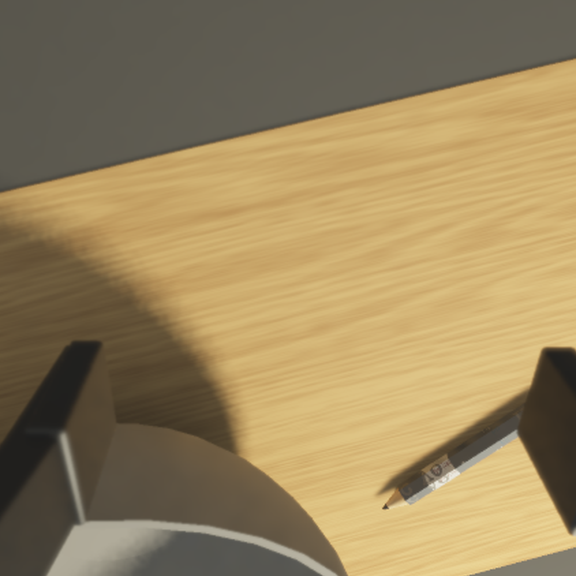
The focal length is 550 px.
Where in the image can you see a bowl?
[171, 563]

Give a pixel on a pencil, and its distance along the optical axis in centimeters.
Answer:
(457, 460), 28.2 centimeters

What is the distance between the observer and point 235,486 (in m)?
0.18

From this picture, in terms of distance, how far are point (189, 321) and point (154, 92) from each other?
8.8 centimetres

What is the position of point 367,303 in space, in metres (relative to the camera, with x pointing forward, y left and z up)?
(0.227, -0.032, -0.006)

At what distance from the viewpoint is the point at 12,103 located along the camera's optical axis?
0.517 feet

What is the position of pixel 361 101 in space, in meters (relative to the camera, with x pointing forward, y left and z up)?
(0.180, -0.024, 0.061)

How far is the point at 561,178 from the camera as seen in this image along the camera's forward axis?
212 mm

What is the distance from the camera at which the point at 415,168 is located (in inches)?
7.75

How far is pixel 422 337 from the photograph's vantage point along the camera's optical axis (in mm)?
243

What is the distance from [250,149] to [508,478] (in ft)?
0.78

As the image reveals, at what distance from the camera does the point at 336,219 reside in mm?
202

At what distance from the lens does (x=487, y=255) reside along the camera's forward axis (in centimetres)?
22.5

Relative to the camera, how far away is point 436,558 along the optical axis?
1.130ft
